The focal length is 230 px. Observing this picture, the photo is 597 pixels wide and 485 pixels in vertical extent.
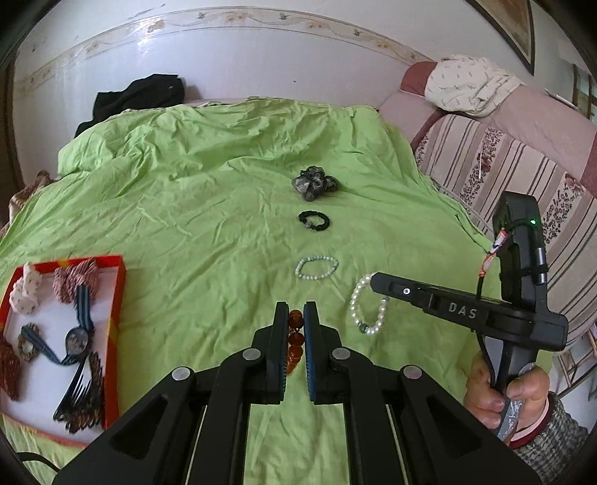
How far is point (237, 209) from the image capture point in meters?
0.43

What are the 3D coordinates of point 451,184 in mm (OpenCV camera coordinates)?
(461, -194, 554)

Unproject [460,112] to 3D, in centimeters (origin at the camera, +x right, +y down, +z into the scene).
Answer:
(52.6, -44.0, 49.4)

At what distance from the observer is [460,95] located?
1.459 ft

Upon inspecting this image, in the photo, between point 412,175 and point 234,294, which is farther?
point 412,175

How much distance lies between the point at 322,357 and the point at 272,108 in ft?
2.09

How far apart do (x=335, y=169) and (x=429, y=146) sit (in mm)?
365

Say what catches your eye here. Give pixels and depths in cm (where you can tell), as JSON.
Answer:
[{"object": "grey scrunchie", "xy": [315, 182], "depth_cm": 49.1}, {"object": "green bedsheet", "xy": [205, 209], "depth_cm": 41.6}, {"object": "black hair tie", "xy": [313, 221]}, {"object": "orange bead bracelet", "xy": [294, 340]}, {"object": "red tray", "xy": [115, 299], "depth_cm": 21.8}, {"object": "striped sofa", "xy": [504, 160]}]

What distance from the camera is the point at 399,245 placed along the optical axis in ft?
1.33

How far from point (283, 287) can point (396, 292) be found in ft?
0.54

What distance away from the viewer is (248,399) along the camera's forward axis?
6.5 cm

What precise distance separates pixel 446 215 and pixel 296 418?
1.891 feet

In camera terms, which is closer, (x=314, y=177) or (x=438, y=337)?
(x=438, y=337)

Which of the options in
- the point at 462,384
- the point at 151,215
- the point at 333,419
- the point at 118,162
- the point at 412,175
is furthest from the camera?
the point at 412,175

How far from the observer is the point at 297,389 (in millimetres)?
197

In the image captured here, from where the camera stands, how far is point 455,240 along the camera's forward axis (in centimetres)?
44.2

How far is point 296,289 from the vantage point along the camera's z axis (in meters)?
0.31

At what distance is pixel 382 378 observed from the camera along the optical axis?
0.07 metres
